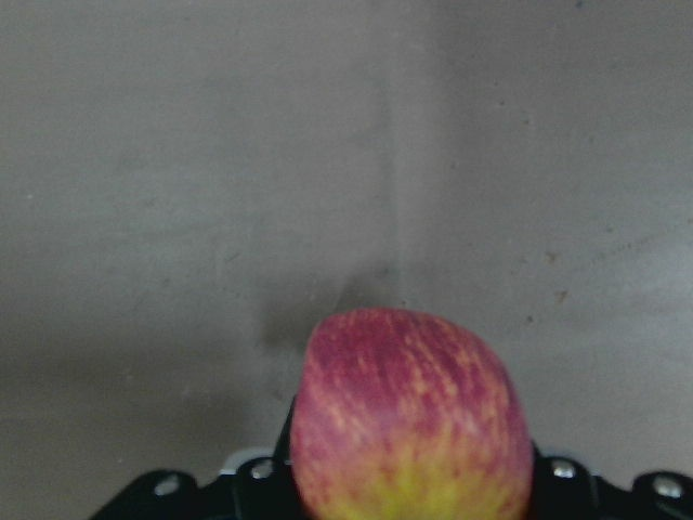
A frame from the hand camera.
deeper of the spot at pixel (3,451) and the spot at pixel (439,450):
The spot at pixel (3,451)
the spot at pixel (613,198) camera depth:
15.0 cm
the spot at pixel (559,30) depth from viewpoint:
14.0 cm
